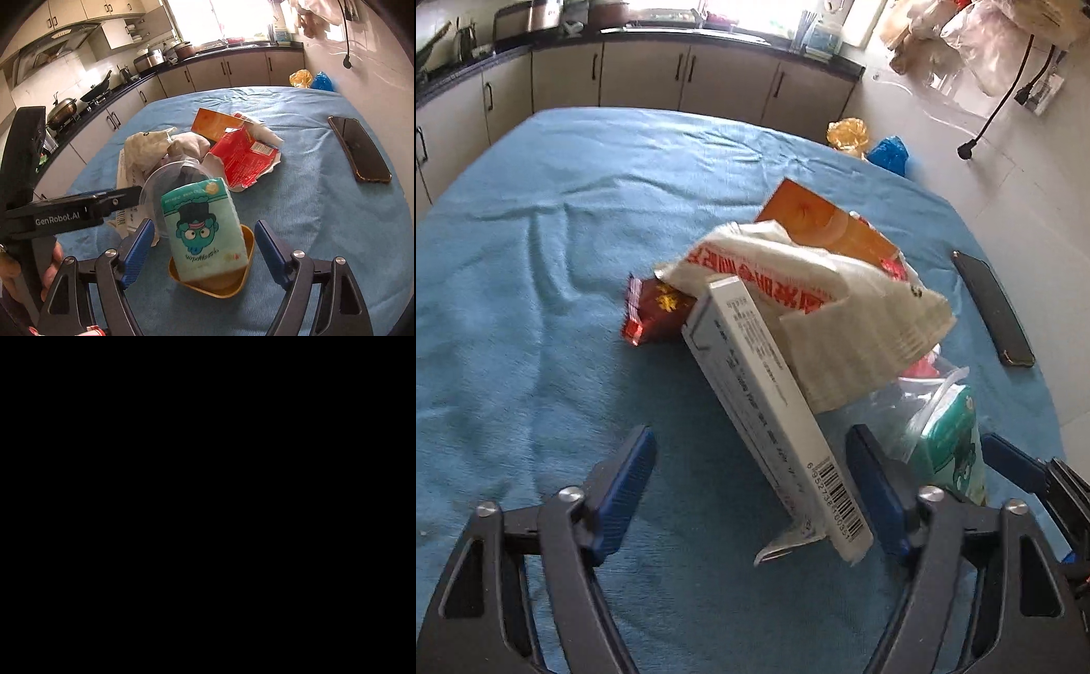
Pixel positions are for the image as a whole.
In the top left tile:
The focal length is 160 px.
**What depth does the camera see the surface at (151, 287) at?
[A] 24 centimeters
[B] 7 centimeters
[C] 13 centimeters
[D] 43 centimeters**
C

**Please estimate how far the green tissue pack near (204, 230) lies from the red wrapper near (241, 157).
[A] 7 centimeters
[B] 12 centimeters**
B

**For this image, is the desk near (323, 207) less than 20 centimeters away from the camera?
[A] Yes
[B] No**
A

